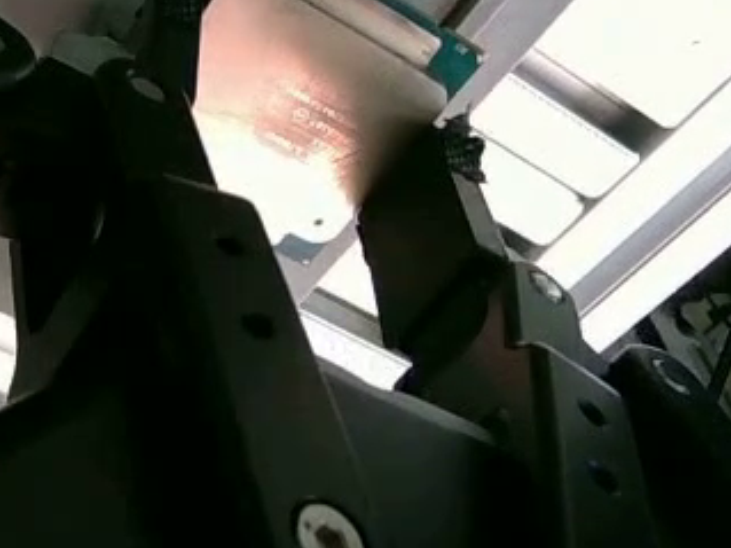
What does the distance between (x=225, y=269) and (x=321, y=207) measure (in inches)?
3.02

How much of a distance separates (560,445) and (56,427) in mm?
47

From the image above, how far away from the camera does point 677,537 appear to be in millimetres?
104

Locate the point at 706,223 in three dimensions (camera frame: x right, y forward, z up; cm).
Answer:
(8.0, 22.8, 1.3)

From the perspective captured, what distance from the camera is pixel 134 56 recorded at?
11.8cm

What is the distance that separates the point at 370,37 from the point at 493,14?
0.153 ft

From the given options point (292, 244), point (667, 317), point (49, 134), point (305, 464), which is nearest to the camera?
point (305, 464)

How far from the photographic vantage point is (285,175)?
153mm

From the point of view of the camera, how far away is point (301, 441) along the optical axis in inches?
2.81

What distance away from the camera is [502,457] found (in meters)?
0.095

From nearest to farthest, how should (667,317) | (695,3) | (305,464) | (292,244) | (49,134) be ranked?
1. (305,464)
2. (49,134)
3. (292,244)
4. (695,3)
5. (667,317)

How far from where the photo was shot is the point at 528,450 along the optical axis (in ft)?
0.304

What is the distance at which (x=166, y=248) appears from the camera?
0.081 m

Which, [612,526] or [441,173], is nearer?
[612,526]

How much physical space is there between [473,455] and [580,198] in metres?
0.140

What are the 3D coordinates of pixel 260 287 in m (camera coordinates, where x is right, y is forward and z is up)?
(-0.010, 0.083, -0.001)

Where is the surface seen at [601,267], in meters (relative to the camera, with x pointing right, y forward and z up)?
(0.057, 0.235, 0.002)

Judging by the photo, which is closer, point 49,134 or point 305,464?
point 305,464

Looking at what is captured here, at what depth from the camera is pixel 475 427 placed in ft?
0.320

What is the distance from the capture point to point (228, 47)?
136mm

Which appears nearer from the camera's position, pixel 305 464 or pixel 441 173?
pixel 305 464

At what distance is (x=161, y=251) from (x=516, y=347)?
0.046 m
